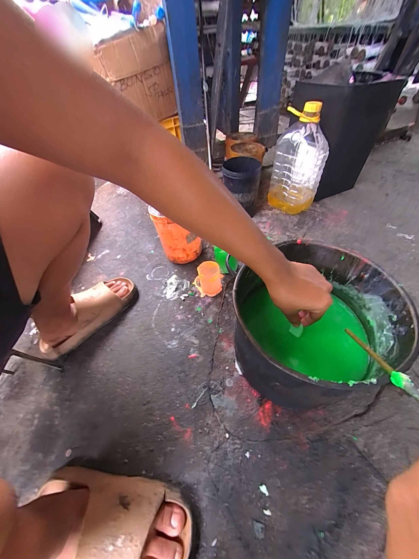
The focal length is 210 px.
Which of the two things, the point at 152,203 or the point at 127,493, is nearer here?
the point at 152,203

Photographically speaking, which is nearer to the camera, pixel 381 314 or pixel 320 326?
pixel 381 314

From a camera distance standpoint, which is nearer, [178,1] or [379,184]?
[178,1]

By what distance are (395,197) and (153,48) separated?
1.032 metres

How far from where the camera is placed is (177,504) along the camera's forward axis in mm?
340

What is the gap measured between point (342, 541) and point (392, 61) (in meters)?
1.782

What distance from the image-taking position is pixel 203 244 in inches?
28.94

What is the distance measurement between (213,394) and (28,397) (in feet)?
1.537

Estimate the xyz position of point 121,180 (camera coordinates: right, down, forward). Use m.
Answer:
(-0.103, -0.116, 0.249)

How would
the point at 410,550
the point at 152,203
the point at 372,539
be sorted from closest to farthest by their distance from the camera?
the point at 410,550 < the point at 152,203 < the point at 372,539

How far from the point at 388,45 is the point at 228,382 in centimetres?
159.3

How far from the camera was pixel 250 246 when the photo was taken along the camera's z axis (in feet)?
0.999

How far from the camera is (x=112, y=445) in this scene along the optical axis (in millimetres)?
426

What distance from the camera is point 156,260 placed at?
717mm

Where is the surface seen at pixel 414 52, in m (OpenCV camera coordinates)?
(0.931, -1.027, 0.965)

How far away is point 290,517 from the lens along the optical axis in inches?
13.00

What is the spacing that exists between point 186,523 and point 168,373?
0.767ft

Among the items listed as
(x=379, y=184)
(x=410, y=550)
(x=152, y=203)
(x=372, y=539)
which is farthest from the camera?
(x=379, y=184)

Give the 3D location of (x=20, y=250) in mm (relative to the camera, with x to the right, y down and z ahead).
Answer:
(-293, -45, 329)

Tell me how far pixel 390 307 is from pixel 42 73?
502 millimetres

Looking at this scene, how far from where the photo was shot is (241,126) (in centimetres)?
104.9

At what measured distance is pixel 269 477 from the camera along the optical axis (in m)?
0.361

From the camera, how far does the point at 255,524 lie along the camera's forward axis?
32.9 centimetres
